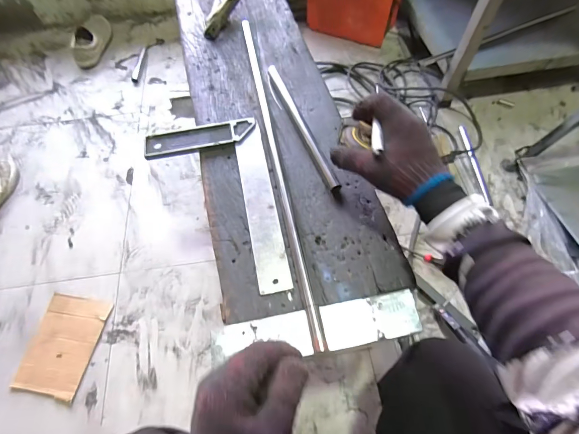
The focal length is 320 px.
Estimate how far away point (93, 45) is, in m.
1.225
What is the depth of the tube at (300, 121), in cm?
54.0
